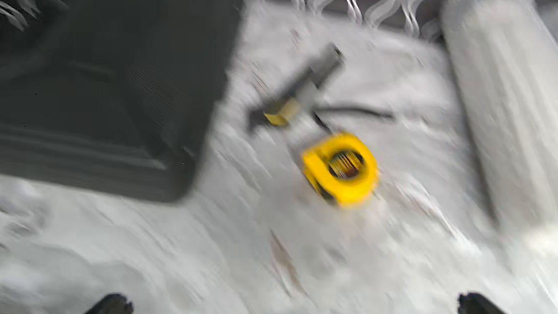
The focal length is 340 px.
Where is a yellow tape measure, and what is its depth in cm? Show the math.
Location: (338, 161)
Edge pixels: (321, 140), (362, 200)
Apparent span = √((362 − 321)² + (200 − 140)²) = 73 px
True span ≈ 6.1 cm
Distance = focal length × true span / apparent span = 340 × 6.1 / 73 = 28.4 cm
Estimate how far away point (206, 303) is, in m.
0.246
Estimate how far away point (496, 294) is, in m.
0.276
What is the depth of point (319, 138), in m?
0.339
